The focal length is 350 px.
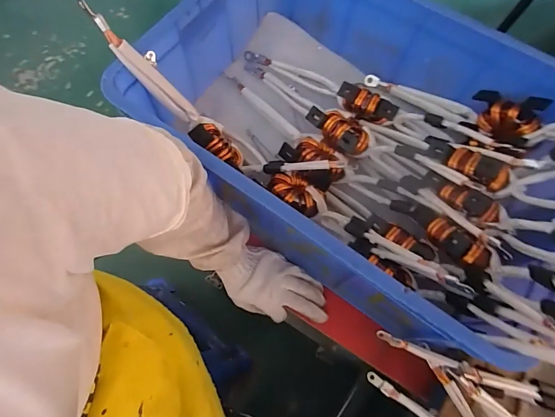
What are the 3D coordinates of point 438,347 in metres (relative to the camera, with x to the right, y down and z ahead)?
(0.221, 0.190, 0.509)

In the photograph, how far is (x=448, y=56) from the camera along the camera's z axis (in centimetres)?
58.6

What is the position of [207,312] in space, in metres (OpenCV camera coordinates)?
(-0.230, 0.335, 1.169)

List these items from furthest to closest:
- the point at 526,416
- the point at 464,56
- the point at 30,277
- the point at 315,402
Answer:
the point at 315,402 > the point at 464,56 > the point at 526,416 > the point at 30,277

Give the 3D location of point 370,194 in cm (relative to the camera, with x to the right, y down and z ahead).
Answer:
(14.8, -2.4, 57.1)

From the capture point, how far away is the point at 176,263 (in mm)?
1232

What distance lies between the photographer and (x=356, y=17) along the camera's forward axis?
62.6cm

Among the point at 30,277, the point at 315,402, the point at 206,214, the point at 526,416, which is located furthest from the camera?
the point at 315,402

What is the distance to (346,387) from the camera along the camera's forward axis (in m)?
1.110

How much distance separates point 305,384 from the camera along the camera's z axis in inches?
45.18

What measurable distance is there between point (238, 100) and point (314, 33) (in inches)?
8.58

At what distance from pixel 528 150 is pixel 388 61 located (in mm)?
282

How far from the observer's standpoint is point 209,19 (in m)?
0.573

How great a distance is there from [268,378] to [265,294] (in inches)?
29.53

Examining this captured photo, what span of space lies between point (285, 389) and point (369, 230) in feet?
2.825

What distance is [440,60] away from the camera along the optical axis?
601mm

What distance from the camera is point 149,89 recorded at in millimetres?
508

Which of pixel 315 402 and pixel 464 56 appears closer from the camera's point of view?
pixel 464 56

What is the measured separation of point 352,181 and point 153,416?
0.414 meters

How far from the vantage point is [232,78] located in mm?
687

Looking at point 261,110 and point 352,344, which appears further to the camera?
point 261,110

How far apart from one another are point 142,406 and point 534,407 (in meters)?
0.489
